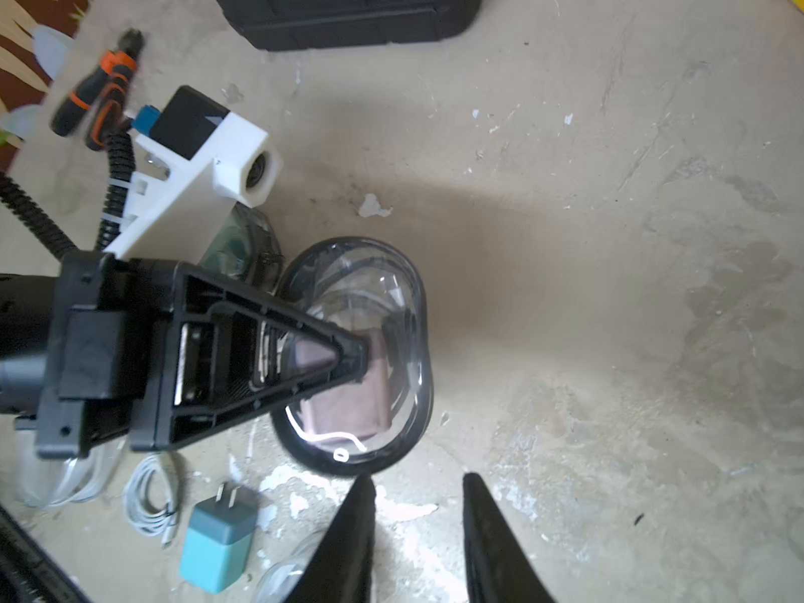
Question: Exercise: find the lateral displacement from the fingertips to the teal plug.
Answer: left by 13.9 cm

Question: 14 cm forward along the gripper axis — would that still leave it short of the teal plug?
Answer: no

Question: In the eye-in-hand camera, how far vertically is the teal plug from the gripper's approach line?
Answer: down by 15.4 cm

